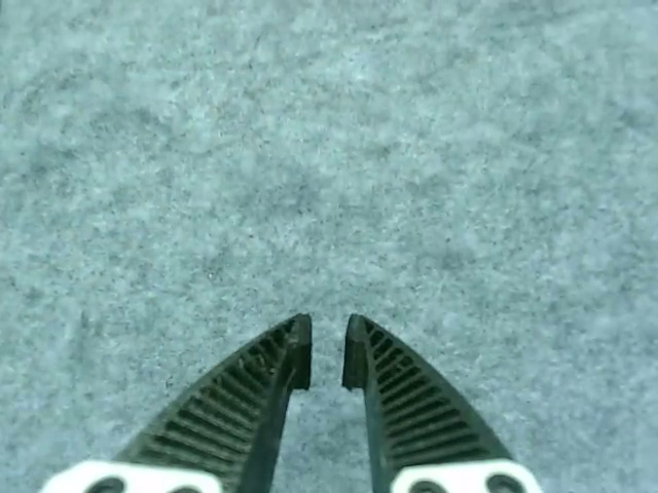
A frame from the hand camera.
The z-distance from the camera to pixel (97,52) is 17.8 cm.
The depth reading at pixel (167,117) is 17.0 cm.
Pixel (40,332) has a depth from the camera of 15.8 cm.
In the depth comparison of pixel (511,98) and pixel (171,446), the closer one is pixel (171,446).
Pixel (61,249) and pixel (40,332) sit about 2.9 cm from each other.
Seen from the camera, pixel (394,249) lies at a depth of 15.2 cm.
